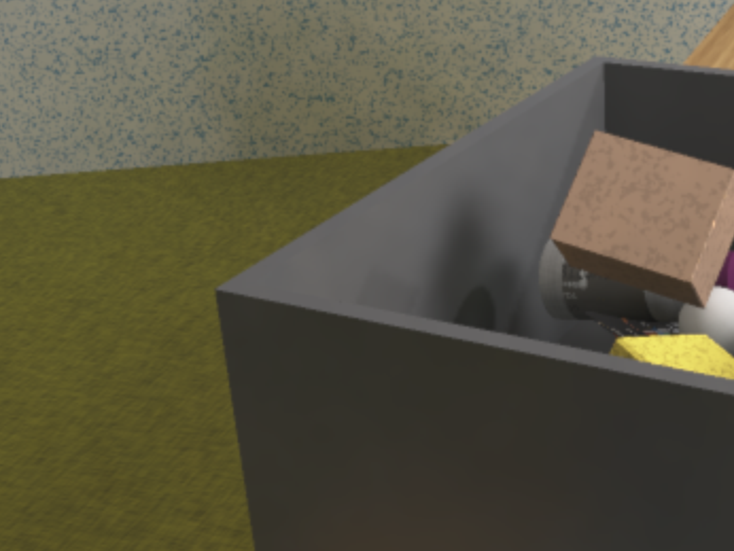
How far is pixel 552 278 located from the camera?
86.9cm

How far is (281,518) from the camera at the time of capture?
0.75 meters

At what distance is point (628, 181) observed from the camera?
2.560 ft

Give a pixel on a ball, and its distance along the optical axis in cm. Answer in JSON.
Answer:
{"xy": [720, 321], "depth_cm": 78.4}

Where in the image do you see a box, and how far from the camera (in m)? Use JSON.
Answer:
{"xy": [650, 219], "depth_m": 0.769}

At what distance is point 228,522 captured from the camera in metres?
2.55

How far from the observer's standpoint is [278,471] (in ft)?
2.41

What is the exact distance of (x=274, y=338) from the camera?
2.300 ft

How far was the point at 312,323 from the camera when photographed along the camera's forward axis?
68.4 centimetres
